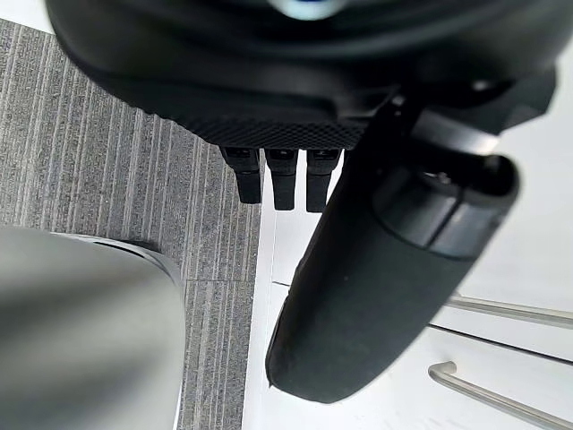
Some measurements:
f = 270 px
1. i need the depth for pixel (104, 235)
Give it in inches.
Approximately 19.8 inches.
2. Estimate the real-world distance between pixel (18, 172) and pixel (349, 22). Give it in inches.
Approximately 25.7 inches.
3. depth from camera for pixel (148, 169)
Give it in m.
Approximately 0.544 metres.
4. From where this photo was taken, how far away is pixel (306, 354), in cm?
Approximately 6.5 centimetres.
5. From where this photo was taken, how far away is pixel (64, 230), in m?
Approximately 0.478 metres.
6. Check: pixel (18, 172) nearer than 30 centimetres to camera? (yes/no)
No.
